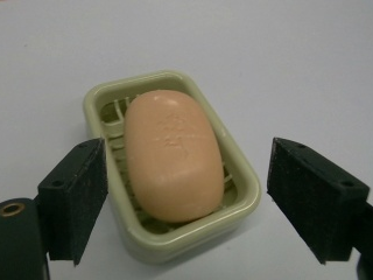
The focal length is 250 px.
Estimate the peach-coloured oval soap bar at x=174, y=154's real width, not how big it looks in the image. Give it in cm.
5.5 cm
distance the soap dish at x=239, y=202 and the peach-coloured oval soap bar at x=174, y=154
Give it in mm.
46 mm
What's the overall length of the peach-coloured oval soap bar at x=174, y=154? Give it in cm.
8.5 cm
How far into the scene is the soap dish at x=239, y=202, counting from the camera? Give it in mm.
143 mm
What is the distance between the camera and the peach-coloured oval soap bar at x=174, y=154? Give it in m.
0.142 m
